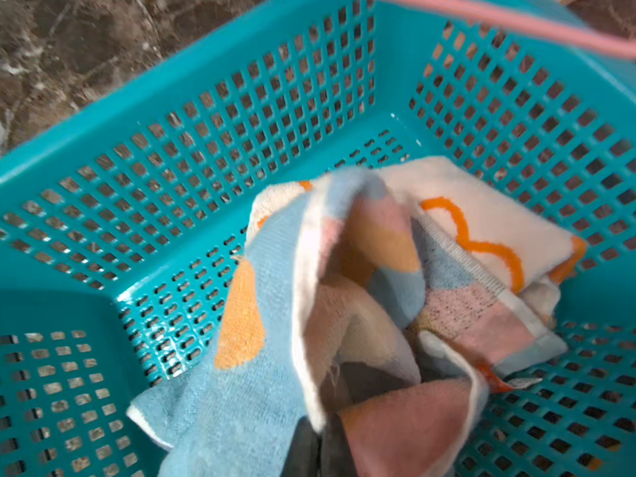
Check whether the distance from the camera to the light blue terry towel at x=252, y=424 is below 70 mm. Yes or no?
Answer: no
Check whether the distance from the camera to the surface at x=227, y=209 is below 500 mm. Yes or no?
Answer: yes
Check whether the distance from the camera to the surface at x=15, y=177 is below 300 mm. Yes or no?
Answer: yes
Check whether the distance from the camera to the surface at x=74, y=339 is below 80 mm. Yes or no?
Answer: no
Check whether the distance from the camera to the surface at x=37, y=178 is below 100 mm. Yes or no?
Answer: no
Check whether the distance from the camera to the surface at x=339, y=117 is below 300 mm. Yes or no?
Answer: yes
